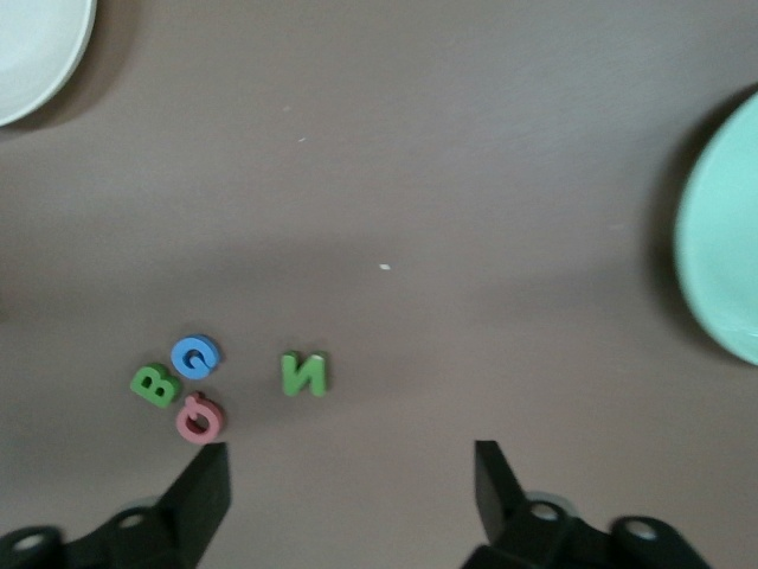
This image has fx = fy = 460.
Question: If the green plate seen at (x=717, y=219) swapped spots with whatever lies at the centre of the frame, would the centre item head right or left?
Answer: right

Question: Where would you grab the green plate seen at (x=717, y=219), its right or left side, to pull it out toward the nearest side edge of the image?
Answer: right

